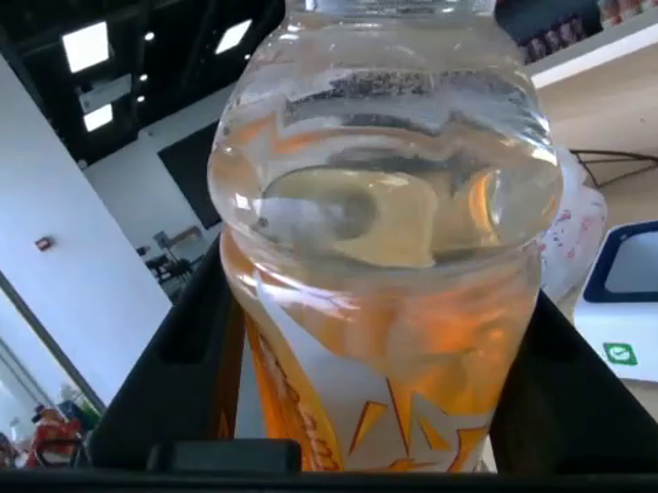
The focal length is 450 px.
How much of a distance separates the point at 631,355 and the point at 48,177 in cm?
326.5

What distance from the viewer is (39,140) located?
280.6cm

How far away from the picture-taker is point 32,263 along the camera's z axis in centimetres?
274.9

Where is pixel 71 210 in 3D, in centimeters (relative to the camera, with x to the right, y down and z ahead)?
(-167.7, -23.6, 287.2)

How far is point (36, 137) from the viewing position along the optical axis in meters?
2.799

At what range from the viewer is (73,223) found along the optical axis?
287.1 centimetres

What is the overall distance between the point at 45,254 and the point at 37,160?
23.54 inches

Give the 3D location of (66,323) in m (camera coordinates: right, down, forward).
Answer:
(-1.675, 0.495, 2.807)

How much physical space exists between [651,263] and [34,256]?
10.559 ft

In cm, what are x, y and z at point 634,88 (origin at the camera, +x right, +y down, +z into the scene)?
(40.9, -21.2, 60.3)

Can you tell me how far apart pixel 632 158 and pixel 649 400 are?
0.461 meters

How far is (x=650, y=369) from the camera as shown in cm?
29.5

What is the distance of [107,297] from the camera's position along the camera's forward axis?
294.3cm

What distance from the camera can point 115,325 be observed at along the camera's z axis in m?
2.956

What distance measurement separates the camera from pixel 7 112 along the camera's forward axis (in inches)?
107.34

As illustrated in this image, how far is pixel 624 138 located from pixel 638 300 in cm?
46.3

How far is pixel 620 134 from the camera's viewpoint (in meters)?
0.653
